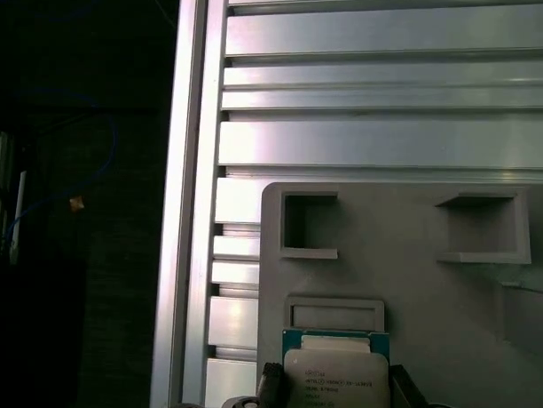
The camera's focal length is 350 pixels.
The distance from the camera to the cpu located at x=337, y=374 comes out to 123mm.
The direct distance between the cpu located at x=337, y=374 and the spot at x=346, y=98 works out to 175mm.
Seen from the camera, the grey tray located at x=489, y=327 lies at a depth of 201mm.
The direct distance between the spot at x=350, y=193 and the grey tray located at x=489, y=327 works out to 113mm.
